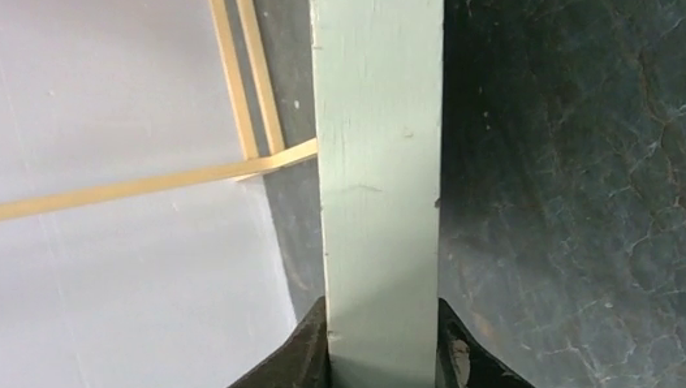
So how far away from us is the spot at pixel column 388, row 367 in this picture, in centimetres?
10.2 cm
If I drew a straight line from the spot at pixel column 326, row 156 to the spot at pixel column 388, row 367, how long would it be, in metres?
0.041 m
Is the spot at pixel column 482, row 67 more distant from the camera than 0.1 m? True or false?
true
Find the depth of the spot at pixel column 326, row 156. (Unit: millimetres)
92 mm
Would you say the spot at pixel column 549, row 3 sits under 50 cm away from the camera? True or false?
true
